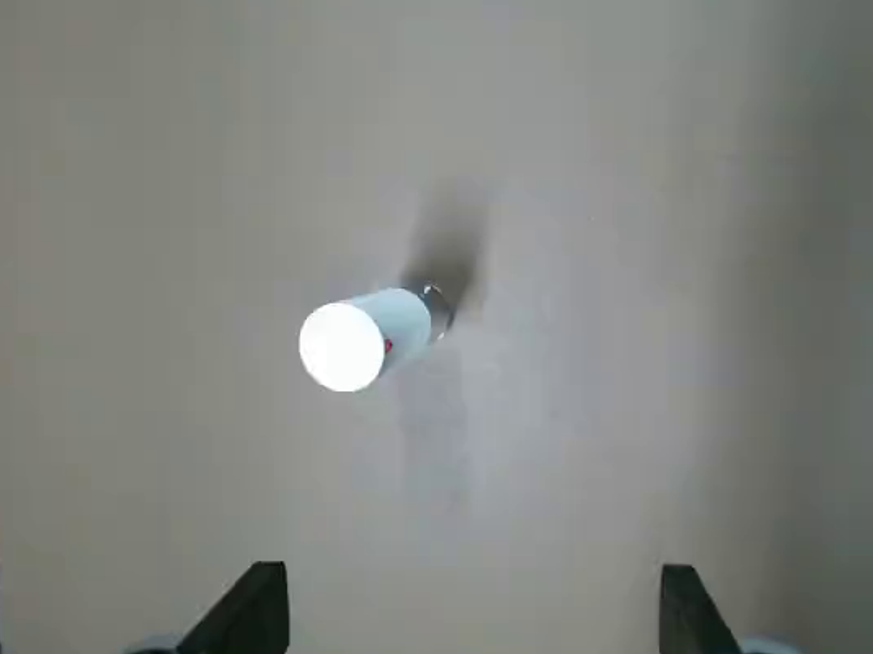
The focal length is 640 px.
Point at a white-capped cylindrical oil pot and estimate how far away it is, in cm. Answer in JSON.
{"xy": [354, 338], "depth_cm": 41.5}
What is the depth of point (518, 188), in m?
0.552
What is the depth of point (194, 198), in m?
0.596
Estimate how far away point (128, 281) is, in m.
0.623
